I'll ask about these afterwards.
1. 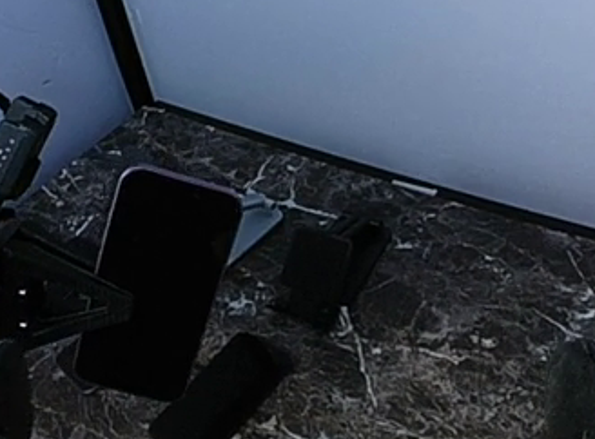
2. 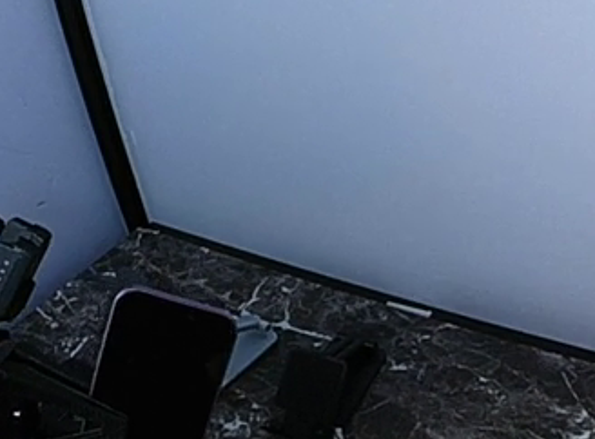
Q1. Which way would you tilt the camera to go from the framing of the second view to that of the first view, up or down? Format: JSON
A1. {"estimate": "down"}

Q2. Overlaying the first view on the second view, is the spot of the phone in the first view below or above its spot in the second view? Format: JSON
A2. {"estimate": "above"}

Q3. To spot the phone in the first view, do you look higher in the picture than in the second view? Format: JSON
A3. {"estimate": "yes"}

